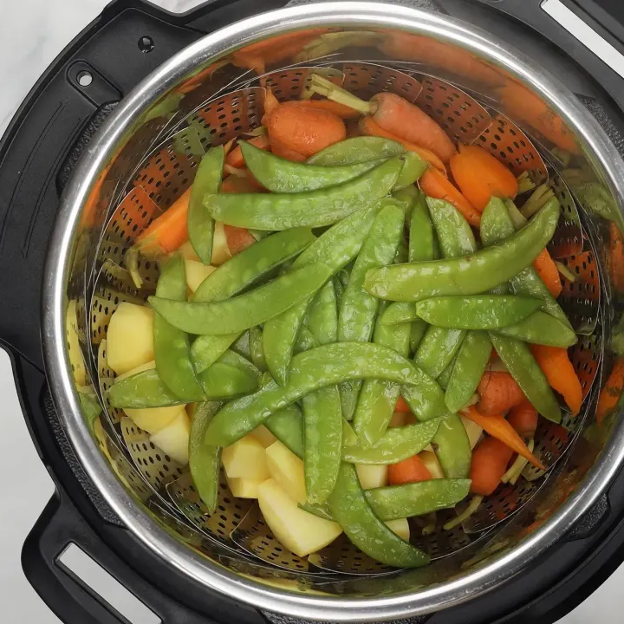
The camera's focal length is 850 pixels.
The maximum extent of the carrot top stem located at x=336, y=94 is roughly 3.0cm.
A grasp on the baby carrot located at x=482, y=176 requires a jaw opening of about 2.1cm.
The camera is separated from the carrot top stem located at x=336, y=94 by 36.2cm.
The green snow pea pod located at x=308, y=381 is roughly 1.7cm across.
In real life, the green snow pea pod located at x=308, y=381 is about 8.5cm long.
